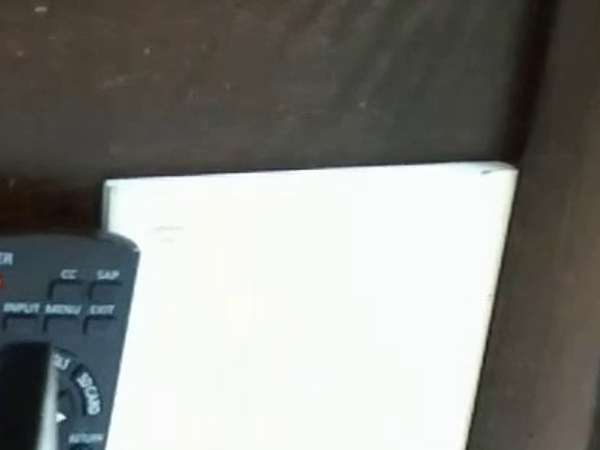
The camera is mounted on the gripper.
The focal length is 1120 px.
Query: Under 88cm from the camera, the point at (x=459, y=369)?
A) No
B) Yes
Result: B
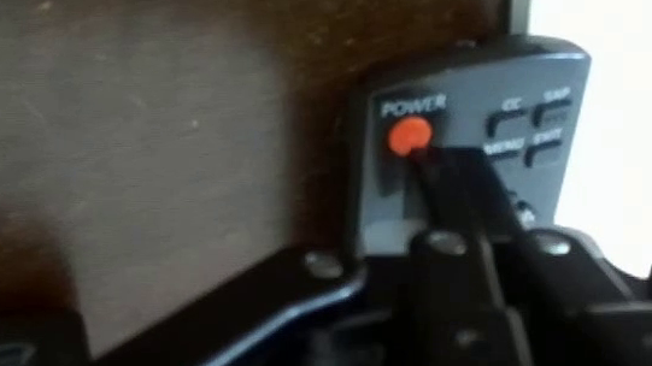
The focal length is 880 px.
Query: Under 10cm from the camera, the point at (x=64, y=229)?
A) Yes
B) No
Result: B
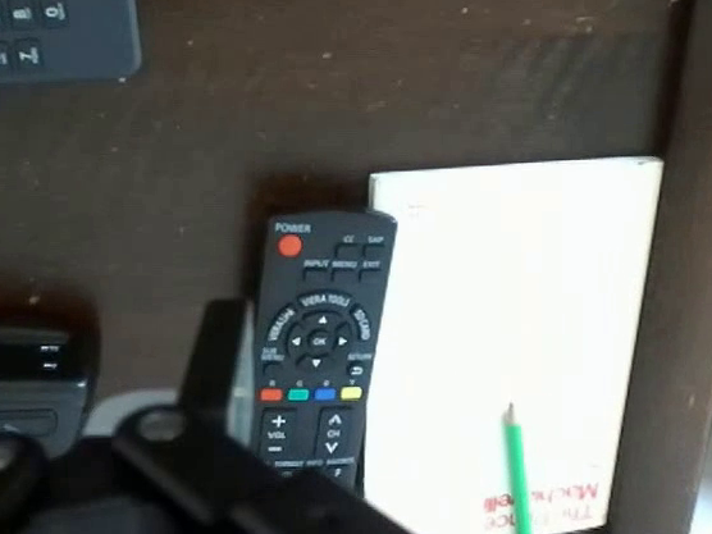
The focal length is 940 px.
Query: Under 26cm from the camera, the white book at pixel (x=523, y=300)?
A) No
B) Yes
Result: A
